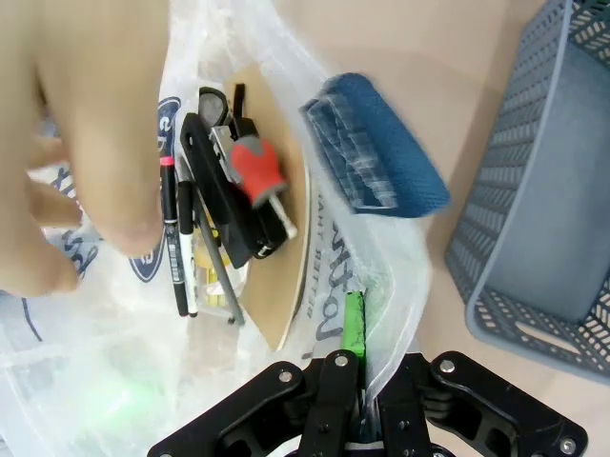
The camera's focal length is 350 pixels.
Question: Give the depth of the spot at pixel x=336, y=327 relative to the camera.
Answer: Somewhere near 147 mm.

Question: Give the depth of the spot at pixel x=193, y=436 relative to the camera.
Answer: Somewhere near 72 mm.

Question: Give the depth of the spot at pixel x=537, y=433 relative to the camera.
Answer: Somewhere near 60 mm.

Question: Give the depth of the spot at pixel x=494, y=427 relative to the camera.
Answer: Somewhere near 73 mm.

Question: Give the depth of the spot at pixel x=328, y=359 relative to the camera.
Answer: Somewhere near 103 mm.

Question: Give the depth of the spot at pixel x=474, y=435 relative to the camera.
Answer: Somewhere near 82 mm.

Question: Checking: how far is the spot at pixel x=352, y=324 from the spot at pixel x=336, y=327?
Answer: It's about 26 mm.

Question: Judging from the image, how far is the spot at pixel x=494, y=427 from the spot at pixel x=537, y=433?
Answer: Around 15 mm.

